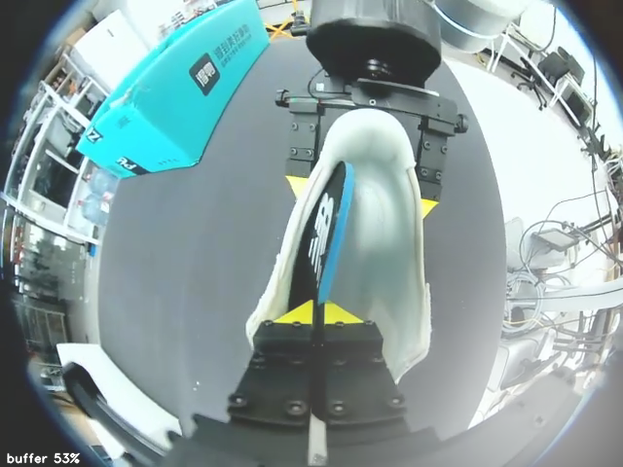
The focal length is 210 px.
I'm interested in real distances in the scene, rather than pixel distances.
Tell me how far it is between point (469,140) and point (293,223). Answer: 10.4 inches
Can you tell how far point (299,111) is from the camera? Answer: 5.4 inches
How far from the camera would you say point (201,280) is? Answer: 8.0 inches
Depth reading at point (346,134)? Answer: 4.0 inches
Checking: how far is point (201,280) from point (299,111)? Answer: 7.9 inches
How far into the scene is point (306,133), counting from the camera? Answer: 5.7 inches
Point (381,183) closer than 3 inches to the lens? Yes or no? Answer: no
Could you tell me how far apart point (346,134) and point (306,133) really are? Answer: 2.1 inches
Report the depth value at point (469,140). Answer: 7.9 inches
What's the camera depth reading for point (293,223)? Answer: 4.8 inches
